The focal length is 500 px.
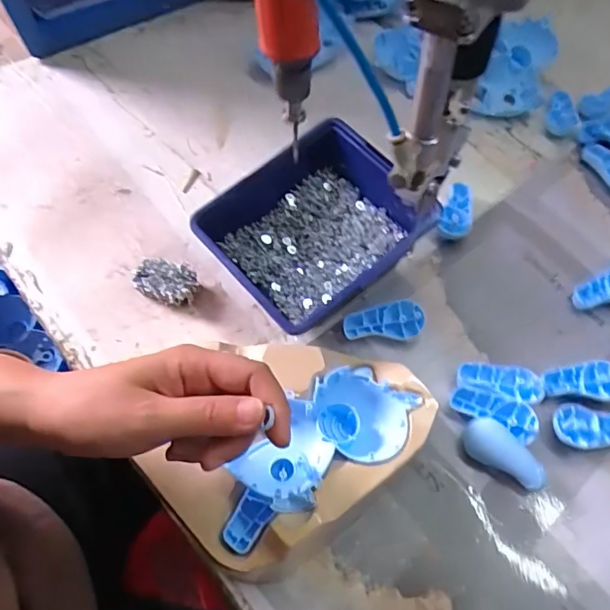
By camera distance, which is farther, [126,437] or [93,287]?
[93,287]

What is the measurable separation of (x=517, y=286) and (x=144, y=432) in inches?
13.91

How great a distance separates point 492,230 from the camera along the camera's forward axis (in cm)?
49.1

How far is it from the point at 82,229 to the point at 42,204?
4.6 centimetres

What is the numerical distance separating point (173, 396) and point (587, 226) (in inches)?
17.82

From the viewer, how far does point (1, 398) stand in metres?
0.274

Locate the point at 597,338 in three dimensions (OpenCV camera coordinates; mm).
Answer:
(262, 30, 430)

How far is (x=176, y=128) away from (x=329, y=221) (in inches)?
8.81

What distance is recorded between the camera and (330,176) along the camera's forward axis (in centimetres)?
48.1

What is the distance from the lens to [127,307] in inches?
17.66

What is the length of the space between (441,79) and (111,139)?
44.5cm

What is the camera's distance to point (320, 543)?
35.0cm

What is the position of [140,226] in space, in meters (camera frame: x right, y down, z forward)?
(-0.153, -0.073, 0.491)

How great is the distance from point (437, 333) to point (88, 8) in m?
0.560

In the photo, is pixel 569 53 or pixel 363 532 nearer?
pixel 363 532

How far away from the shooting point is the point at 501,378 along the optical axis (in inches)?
15.87

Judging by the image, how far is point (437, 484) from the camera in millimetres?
374

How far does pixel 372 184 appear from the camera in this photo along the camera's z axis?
0.464 m

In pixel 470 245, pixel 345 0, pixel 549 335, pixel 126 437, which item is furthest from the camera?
pixel 345 0

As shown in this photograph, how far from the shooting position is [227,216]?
0.449 m

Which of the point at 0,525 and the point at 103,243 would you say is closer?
the point at 0,525

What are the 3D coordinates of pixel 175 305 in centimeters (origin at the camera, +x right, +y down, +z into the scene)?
(-11.2, 0.2, 45.0)

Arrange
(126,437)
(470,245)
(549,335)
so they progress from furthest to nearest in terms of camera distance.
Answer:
(470,245), (549,335), (126,437)
